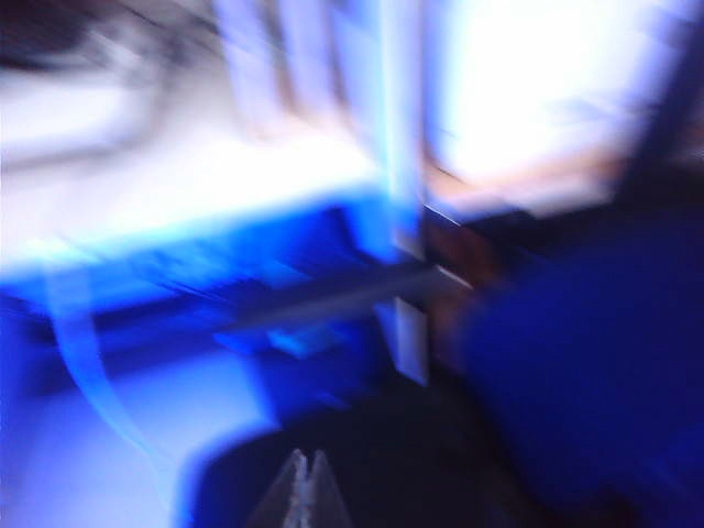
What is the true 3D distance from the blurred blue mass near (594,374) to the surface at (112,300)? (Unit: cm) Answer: Close to 120 cm.
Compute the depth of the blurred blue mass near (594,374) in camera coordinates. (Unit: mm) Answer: Maybe 403 mm.
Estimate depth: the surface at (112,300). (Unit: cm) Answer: 128 cm or so.
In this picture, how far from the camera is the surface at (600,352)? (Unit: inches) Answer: Maybe 15 in.
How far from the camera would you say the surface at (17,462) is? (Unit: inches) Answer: It's 41 in away.
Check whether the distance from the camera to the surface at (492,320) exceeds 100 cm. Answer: no
